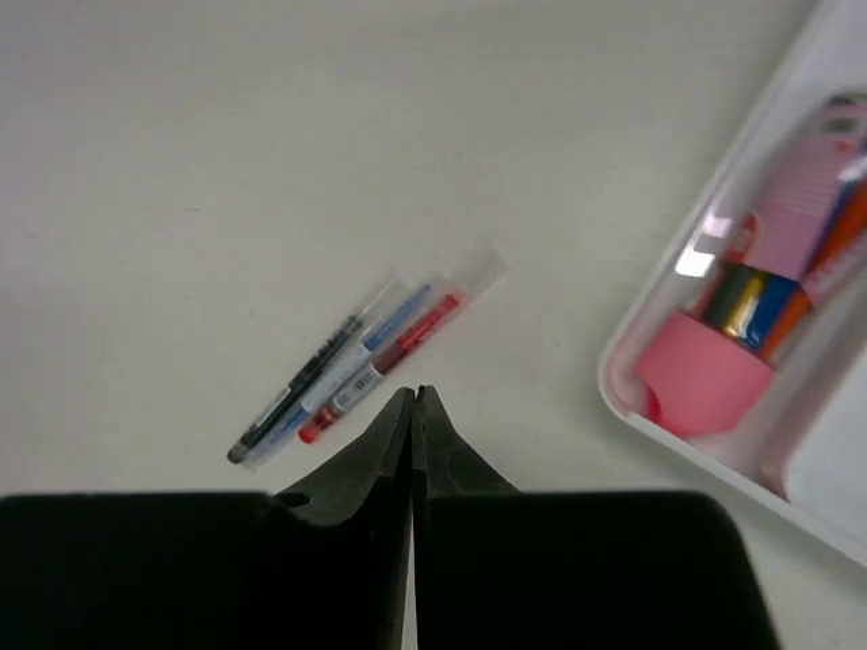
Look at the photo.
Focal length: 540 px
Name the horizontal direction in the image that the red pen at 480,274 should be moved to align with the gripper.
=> left
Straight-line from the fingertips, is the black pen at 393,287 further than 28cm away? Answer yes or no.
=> no
